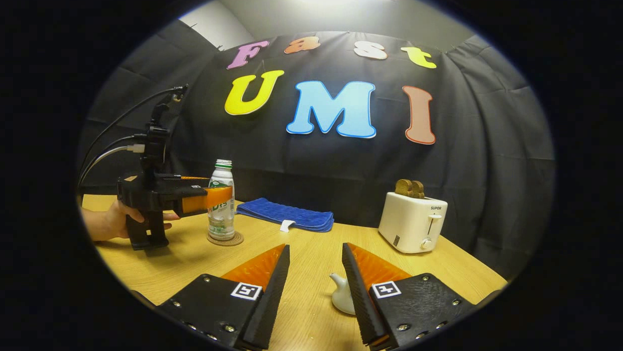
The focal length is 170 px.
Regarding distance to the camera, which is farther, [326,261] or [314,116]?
[314,116]

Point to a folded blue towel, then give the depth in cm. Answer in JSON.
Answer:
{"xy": [285, 216], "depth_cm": 51.4}

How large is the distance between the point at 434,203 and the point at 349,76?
2.236 ft

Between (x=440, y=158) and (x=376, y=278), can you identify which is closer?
(x=376, y=278)

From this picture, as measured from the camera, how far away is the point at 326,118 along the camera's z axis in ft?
1.923

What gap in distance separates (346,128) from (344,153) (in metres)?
0.108

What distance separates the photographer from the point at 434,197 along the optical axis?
49.0 centimetres

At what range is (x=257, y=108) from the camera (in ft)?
2.085

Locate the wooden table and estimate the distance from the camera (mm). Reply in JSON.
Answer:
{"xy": [300, 244], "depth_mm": 362}

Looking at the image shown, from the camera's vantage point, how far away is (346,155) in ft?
1.877

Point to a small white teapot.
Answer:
(342, 297)

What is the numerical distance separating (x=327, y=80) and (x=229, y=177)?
0.641 m

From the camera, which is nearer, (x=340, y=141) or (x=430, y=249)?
(x=430, y=249)

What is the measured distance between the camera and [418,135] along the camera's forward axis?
0.517 meters

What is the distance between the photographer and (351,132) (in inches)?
22.20

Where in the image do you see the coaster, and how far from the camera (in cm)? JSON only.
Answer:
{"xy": [226, 239], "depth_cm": 29.5}

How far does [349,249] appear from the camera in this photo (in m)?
0.126

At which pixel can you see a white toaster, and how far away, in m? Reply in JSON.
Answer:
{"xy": [413, 221], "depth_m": 0.299}

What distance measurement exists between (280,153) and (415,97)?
667 millimetres

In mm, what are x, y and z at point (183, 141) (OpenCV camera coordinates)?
(-781, -243, 729)

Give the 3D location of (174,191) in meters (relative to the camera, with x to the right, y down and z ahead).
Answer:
(-0.171, 0.022, 0.144)

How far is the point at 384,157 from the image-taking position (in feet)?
1.779
